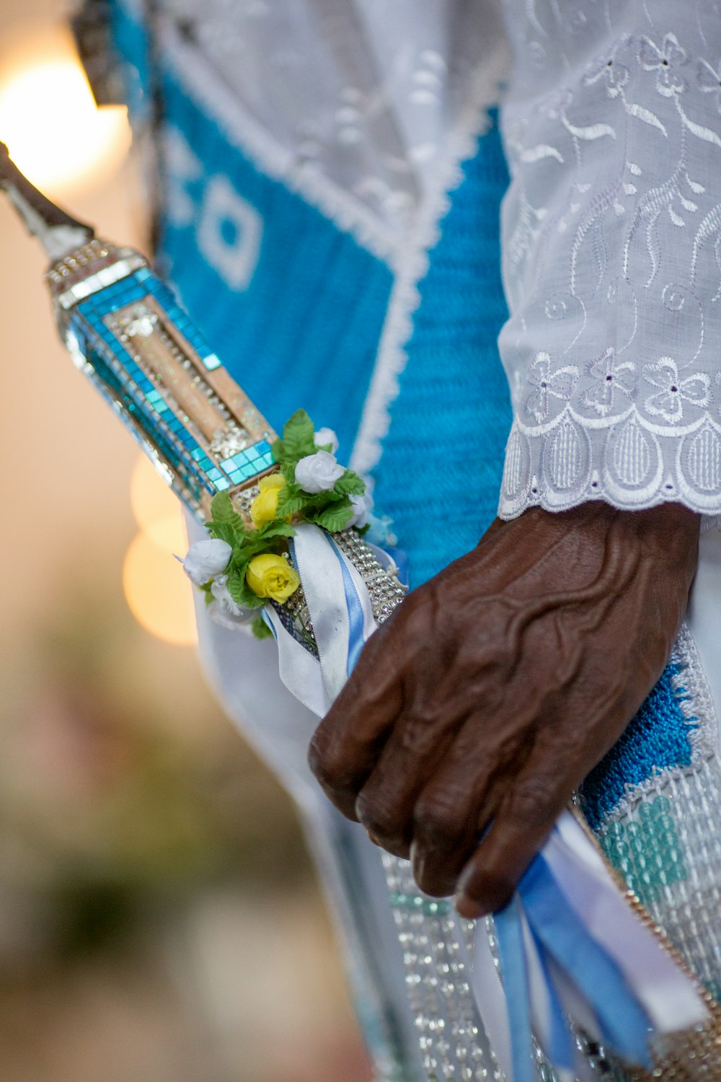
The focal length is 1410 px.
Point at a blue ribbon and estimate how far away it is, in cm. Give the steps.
Pixel: (585, 963)
Opposite edges: (526, 872), (649, 1065)
Size in the image = sqrt((649 - 526)^2 + (1065 - 872)^2) = 229 px
True size ≈ 5.7 cm
Distance = focal length * true size / size in the image = 1410 * 5.7 / 229 = 35.1 cm
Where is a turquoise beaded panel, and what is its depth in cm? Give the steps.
Pixel: (149, 395)
Opposite edges: (95, 293), (225, 488)
Size in the image = sqrt((225 - 95)^2 + (488 - 293)^2) = 234 px
True size ≈ 7.5 cm
Distance = focal length * true size / size in the image = 1410 * 7.5 / 234 = 45.2 cm
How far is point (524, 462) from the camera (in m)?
0.397
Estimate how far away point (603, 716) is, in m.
0.364
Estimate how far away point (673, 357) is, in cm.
38.9
